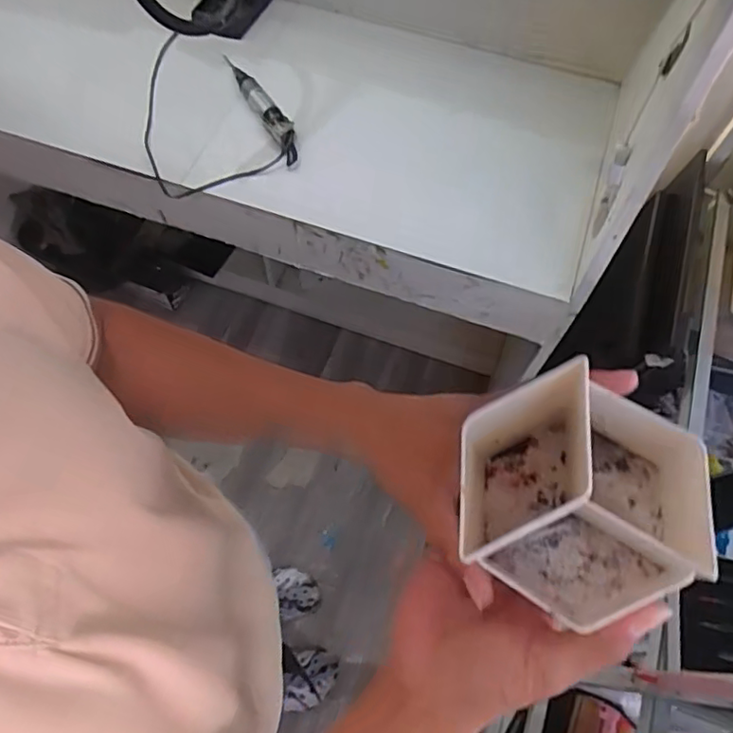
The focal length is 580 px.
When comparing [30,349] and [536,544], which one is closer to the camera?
[30,349]

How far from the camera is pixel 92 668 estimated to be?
22.2cm

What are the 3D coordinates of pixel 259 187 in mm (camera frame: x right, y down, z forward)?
(-200, -333, 1085)

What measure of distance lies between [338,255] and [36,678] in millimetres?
733

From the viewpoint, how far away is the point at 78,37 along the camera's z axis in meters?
1.00

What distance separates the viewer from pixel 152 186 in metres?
0.86

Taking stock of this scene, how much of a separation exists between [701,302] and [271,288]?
102.0 cm

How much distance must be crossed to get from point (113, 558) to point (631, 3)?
0.91m

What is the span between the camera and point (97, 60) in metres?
1.00

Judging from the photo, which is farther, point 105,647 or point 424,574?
point 424,574

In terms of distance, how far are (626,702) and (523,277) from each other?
70.9 cm

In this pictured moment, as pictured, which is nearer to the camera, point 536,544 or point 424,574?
point 536,544

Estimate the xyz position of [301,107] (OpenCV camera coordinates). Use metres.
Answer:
(-0.113, -0.450, 1.015)

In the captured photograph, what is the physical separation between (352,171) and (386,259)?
0.30 m

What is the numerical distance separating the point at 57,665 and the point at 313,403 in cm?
23.0

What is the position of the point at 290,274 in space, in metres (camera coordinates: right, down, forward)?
(-0.197, -0.239, 1.513)

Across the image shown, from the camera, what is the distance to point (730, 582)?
800mm

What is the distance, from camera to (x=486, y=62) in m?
1.01

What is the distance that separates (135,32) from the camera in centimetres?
97.9

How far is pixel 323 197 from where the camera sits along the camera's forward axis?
1.09 metres

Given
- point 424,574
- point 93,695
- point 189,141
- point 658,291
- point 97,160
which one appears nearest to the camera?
point 93,695

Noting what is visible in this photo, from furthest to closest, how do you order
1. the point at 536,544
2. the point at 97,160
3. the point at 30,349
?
1. the point at 97,160
2. the point at 536,544
3. the point at 30,349

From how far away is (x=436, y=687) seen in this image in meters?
0.31
